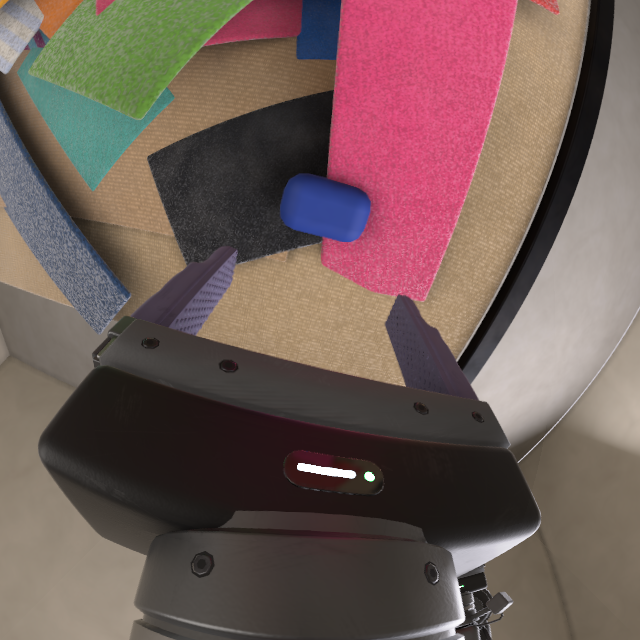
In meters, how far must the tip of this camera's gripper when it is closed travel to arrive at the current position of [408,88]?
0.193

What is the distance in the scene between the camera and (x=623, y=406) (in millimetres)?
1217

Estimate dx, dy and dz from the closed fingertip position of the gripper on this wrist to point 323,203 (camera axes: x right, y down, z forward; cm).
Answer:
(0.7, -9.0, 8.2)

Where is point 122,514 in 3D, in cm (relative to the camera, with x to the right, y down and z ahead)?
(-3.4, 3.4, 3.6)

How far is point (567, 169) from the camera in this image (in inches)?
10.32

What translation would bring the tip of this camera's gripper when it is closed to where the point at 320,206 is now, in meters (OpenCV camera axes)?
(0.004, -0.087, 0.084)

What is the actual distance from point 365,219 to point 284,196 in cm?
8.3

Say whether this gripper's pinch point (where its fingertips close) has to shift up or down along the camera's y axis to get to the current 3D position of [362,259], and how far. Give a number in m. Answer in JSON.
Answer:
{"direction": "up", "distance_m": 0.051}

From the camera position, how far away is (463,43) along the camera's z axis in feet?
0.487

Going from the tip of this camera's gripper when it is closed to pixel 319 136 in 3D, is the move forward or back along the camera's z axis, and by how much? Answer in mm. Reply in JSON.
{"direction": "forward", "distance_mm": 90}

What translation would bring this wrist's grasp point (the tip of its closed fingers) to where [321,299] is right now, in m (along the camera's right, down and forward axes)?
(0.005, -0.007, 0.203)

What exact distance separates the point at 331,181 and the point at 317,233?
0.178 ft

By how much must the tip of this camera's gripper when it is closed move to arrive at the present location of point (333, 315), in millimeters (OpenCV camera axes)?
(21, 14, 215)

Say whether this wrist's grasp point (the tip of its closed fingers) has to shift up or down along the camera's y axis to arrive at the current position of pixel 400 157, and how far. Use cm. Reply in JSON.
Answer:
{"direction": "up", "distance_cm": 13.2}

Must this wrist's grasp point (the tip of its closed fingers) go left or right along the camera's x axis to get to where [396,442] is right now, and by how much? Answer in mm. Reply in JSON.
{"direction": "right", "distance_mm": 20}

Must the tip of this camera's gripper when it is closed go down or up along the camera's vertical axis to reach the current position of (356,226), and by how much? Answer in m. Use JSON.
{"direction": "up", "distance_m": 0.071}

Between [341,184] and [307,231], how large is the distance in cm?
5.8

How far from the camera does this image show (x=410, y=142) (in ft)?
0.759

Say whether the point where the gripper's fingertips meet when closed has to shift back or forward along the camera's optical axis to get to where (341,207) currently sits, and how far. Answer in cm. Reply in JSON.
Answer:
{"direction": "forward", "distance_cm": 8.4}

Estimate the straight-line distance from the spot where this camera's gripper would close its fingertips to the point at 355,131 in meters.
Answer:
0.163
